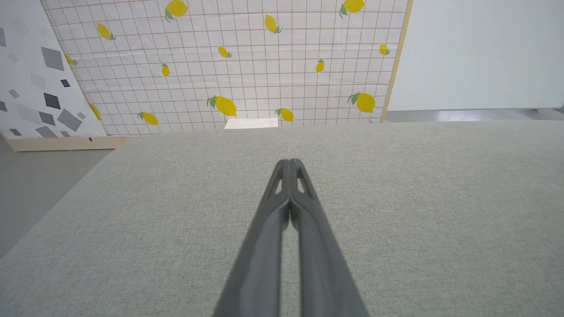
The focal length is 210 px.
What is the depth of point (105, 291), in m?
0.175
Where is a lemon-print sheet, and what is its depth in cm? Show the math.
Pixel: (188, 64)
Edges: (71, 68), (391, 68)
Size in the image = 391 - 71 = 320 px
True size ≈ 121.2 cm
Depth = focal length * true size / size in the image = 210 * 121.2 / 320 = 79.5 cm
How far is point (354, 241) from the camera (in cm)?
20.1
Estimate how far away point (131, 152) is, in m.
0.364
